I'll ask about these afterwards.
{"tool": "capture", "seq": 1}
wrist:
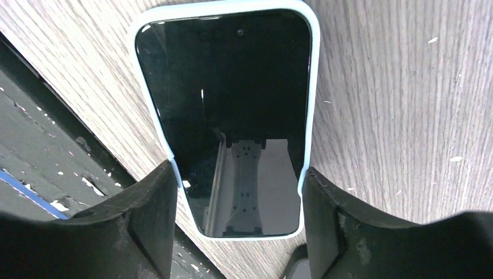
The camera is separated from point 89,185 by 6.5 inches.
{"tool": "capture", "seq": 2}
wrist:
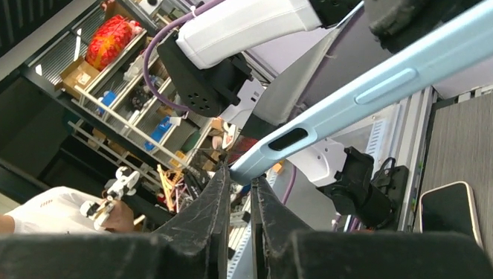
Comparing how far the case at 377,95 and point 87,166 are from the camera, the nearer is the case at 377,95.
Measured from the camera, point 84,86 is 149.1 inches away.
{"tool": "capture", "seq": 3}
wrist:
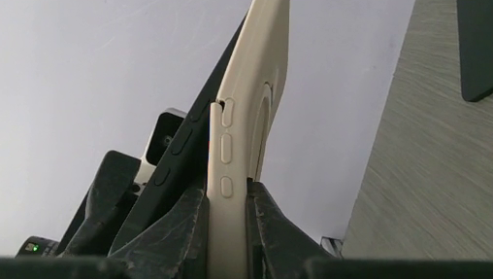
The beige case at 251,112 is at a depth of 5.7 inches.
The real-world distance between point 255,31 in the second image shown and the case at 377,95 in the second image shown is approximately 10.1 inches.
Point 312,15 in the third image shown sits 23.3 inches from the camera.
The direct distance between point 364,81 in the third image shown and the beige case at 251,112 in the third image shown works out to 20.3 inches.
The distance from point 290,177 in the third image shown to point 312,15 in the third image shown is 9.7 inches.
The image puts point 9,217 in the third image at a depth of 25.8 inches.
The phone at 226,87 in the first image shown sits 4.4 inches from the camera.
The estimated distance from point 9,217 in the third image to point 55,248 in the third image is 17.2 inches.
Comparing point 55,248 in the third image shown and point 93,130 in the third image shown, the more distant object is point 93,130 in the third image shown.
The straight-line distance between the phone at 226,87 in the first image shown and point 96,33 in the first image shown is 2.4 inches.
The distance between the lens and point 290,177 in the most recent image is 26.1 inches.
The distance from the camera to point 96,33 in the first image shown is 4.2 inches.
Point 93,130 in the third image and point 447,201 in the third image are 19.0 inches apart.
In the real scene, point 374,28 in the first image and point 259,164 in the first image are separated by 3.3 inches, point to point.
